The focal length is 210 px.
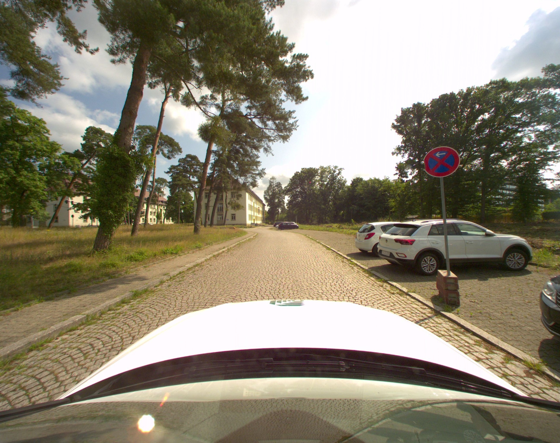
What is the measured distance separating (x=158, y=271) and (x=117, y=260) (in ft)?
4.79

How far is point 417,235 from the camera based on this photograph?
6083 mm

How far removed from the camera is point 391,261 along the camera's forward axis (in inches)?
248

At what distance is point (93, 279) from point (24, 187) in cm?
3896

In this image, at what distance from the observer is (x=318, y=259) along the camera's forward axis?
8.84m

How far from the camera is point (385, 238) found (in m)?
6.72

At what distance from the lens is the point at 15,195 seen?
30174 mm

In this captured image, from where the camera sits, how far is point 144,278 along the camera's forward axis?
19.6ft

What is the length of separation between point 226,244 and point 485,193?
1876 inches

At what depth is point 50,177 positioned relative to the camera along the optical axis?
33.4m

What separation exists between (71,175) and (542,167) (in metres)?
78.9

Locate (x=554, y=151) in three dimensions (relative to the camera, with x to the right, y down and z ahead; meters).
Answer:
(44.67, -11.23, 34.58)

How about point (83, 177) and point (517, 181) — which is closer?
point (517, 181)

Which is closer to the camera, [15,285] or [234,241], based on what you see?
[15,285]

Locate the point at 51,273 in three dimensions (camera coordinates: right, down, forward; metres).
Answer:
(-6.30, 1.41, 5.67)

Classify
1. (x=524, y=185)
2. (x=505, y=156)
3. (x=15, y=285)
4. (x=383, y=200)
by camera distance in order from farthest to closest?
1. (x=383, y=200)
2. (x=505, y=156)
3. (x=524, y=185)
4. (x=15, y=285)

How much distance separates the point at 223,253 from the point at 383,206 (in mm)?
70905

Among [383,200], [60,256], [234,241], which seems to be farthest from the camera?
[383,200]

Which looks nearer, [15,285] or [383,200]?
[15,285]

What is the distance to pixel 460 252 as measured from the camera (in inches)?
234

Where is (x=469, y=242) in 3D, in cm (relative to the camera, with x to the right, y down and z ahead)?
(527, 63, 597)

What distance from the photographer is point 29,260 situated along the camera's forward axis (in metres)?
6.89

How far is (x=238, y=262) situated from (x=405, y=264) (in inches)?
226
